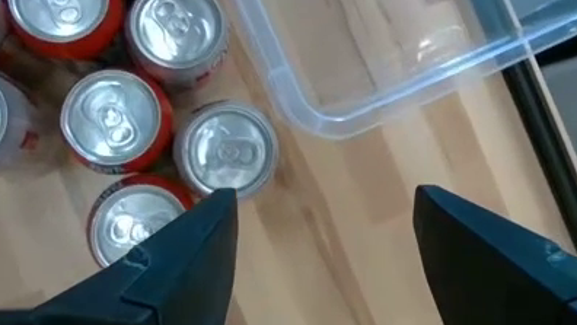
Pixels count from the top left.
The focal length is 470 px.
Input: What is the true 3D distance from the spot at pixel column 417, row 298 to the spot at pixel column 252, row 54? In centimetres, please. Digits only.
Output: 26.2
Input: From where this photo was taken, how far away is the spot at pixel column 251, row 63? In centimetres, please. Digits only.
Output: 40.9
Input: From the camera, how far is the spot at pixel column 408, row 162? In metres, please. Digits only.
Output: 0.435
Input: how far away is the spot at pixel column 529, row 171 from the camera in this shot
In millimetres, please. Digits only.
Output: 459
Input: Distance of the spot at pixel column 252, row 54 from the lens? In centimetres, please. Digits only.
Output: 40.9
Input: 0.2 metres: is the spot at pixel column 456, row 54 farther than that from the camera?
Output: yes
